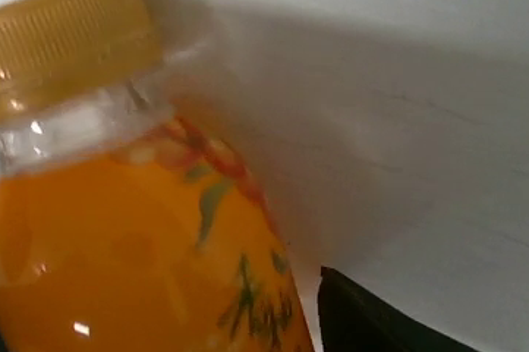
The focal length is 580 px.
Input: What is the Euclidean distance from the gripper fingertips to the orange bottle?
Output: 5.1 centimetres
